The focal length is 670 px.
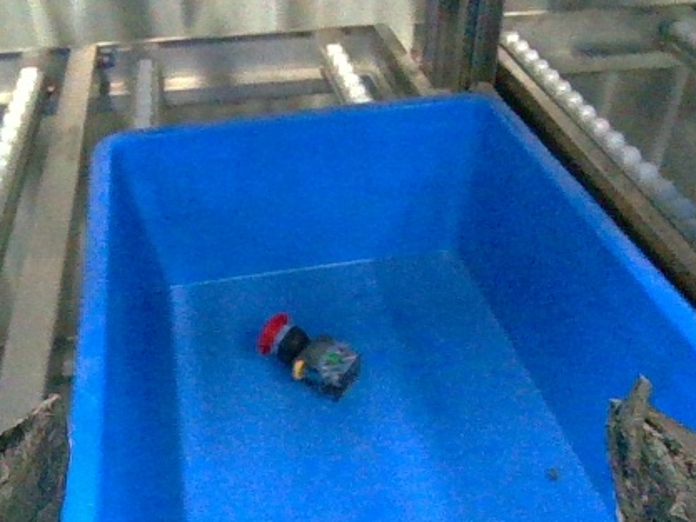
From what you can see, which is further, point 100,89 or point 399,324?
point 100,89

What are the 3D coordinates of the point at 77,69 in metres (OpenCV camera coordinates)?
(-0.390, -0.278, 0.930)

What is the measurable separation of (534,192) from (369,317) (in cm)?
18.3

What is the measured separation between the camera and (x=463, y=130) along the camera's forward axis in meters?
0.633

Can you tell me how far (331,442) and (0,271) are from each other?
411 mm

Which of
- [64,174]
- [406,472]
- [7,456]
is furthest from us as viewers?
[64,174]

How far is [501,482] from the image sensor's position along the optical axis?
49.1cm

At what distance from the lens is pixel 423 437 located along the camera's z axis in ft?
1.707

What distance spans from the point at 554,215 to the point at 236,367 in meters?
0.285

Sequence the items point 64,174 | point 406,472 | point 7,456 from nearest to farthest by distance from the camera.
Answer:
point 7,456 → point 406,472 → point 64,174

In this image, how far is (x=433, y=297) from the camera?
0.649 meters

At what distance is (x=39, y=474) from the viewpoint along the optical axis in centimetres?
8.7

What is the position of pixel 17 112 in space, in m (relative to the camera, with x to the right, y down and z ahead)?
(-0.451, -0.204, 0.868)

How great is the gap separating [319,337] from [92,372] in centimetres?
23.4

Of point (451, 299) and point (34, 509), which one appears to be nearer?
point (34, 509)

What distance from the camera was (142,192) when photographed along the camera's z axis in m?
0.602

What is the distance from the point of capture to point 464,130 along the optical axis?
2.078 ft

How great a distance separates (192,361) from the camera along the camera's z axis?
0.575m

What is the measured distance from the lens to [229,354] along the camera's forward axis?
1.904ft

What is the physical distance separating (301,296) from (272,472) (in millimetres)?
198

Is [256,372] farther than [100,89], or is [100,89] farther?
[100,89]

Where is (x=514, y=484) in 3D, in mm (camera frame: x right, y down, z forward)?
(119, 162, 490)

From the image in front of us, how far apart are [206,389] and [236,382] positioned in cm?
2.6
